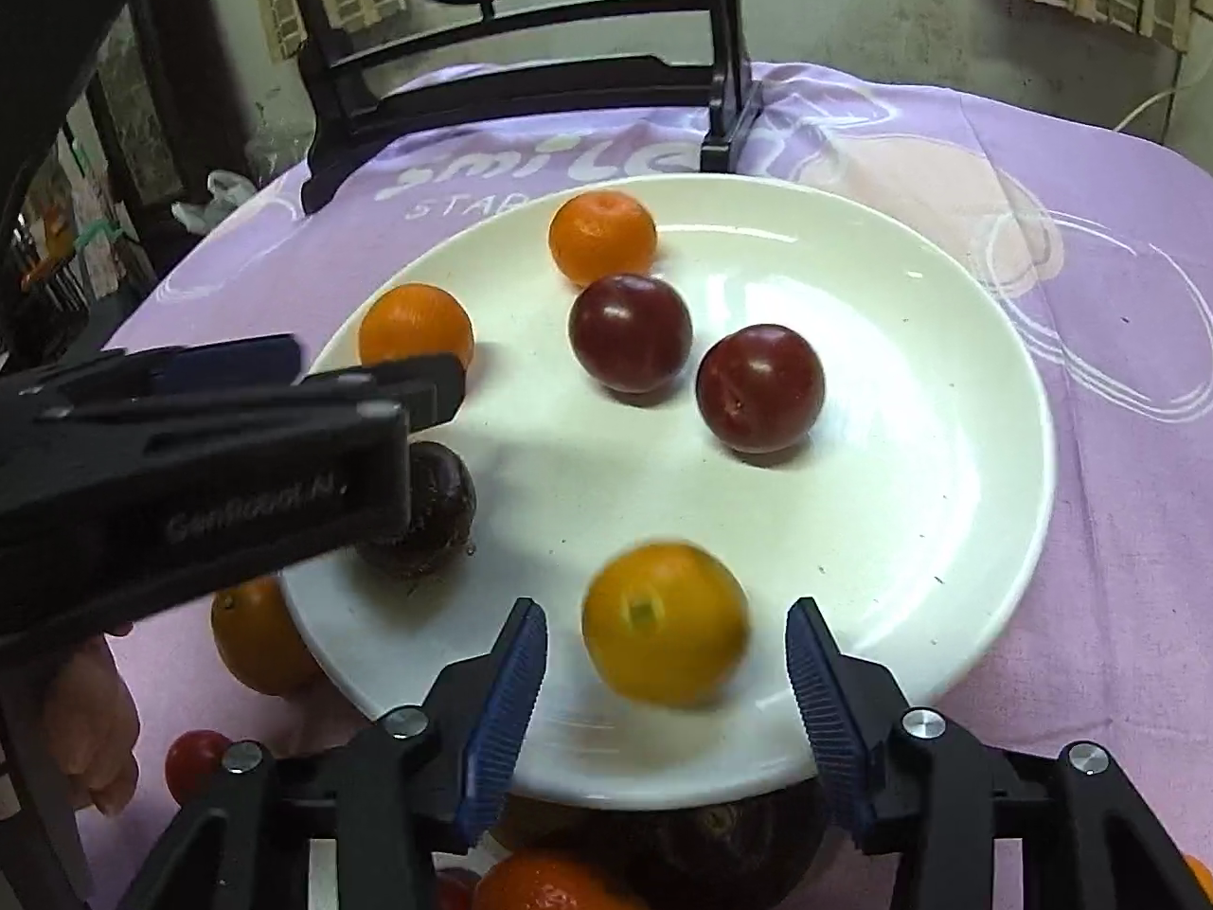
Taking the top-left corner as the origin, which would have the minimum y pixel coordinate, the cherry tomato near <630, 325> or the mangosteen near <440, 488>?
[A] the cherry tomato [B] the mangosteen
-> A
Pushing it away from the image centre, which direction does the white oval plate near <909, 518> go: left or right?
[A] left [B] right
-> B
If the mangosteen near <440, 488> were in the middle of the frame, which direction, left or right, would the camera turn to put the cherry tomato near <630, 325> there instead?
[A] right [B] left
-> A
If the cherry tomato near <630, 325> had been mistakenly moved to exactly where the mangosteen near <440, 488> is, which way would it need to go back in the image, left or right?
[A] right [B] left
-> A
